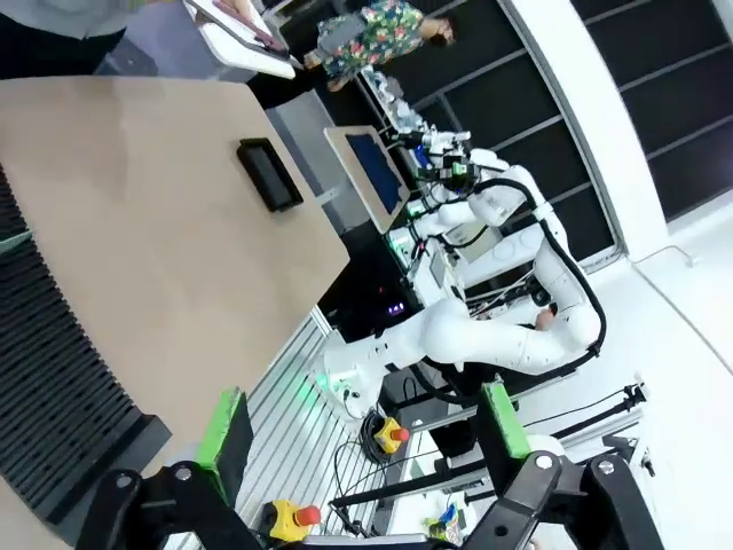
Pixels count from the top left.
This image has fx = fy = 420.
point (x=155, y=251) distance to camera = 0.6m.
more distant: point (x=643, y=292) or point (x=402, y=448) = Point (x=643, y=292).
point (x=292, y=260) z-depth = 0.9m.
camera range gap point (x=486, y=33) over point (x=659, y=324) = 0.9m.
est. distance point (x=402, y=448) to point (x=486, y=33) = 4.5m.
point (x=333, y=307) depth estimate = 2.7m.
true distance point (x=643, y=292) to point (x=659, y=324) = 0.7m.
